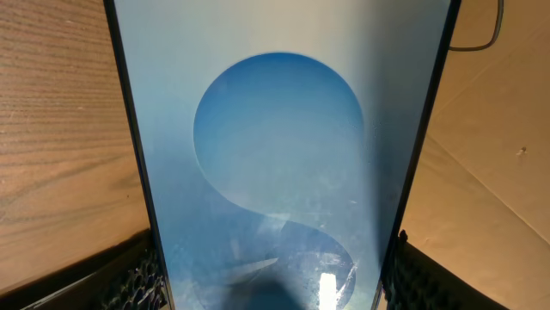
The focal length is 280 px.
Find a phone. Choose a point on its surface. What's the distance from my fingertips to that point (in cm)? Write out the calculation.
Where the fingertips would meet: pixel (273, 254), depth ≈ 9.5 cm
Phone: pixel (279, 89), depth ≈ 6.8 cm
Ahead = object depth - fingertip depth = 6.8 - 9.5 = -2.7 cm
Right of the fingertips ≈ 0.2 cm
Down from the fingertips ≈ -5.0 cm
Straight-line distance = √(ahead² + right² + down²) = √((-2.7)² + 0.2² + (-5.0)²) = 5.7 cm
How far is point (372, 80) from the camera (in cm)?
6.7
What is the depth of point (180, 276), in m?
0.09
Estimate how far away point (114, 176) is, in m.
0.26
